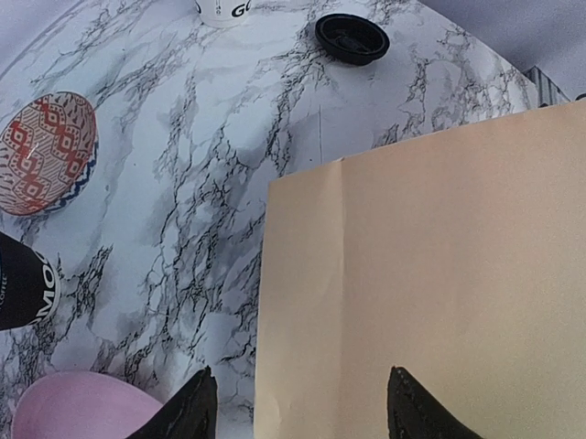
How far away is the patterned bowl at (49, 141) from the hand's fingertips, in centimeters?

31.0

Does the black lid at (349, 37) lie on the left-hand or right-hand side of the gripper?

right

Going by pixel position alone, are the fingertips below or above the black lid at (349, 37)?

below

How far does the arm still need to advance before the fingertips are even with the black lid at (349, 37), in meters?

0.337

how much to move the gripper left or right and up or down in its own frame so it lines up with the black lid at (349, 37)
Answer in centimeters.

right: 6.1, then up: 16.2

